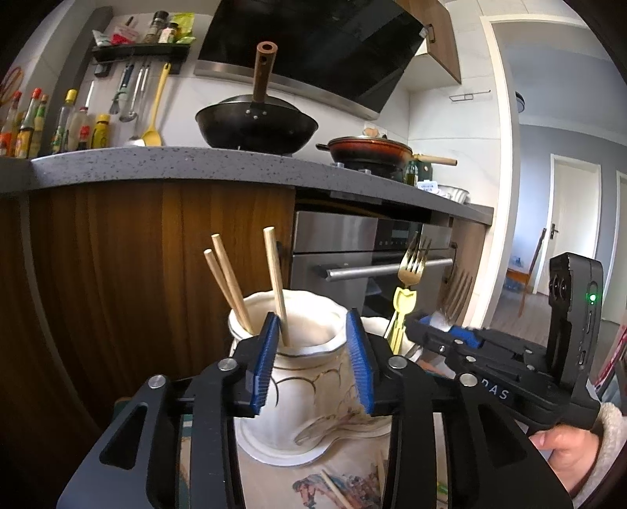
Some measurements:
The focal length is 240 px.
- In this picture, how far from the camera is the gold fork near column 412, row 266, in centimetres?
- About 25.4 cm.
- Calculate the distance from the grey counter near column 156, row 165 to the gold fork near column 412, row 266. Measure in centimetres.
- About 33.8 cm.
- I'd like the distance from the camera to the grey counter near column 156, row 165. Measure in centimetres.
- About 24.6 cm.
